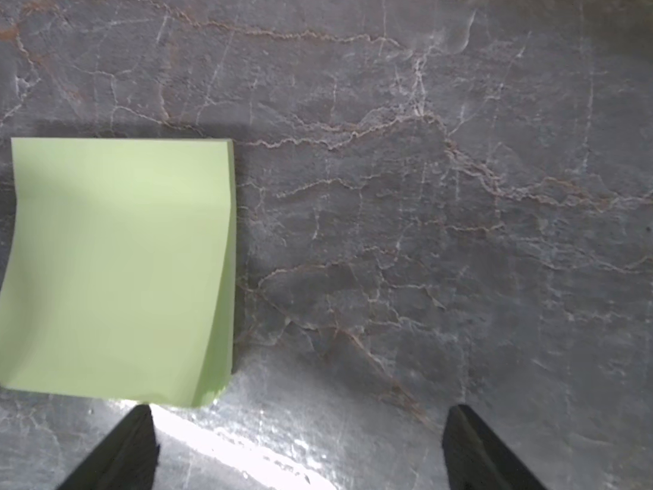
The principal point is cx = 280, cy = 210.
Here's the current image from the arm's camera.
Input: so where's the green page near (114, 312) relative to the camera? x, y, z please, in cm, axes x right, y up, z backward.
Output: [-6.3, -3.6, -13.9]
